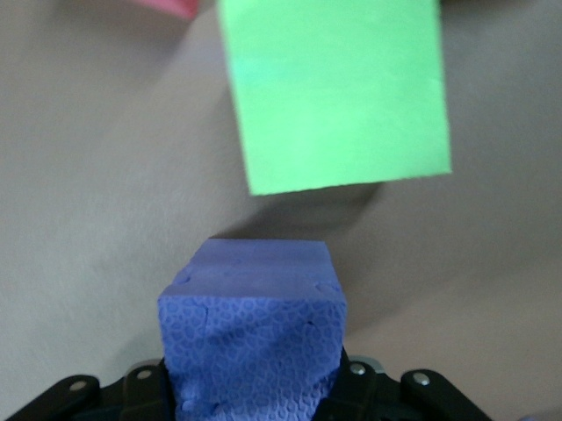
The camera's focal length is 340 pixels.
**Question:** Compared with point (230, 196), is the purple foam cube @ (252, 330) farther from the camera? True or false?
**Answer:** false

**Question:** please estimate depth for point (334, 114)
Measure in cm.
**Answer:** 9.7

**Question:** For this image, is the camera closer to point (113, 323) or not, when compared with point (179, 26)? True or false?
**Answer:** false

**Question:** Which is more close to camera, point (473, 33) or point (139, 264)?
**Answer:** point (473, 33)

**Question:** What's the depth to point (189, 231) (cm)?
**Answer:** 16.8

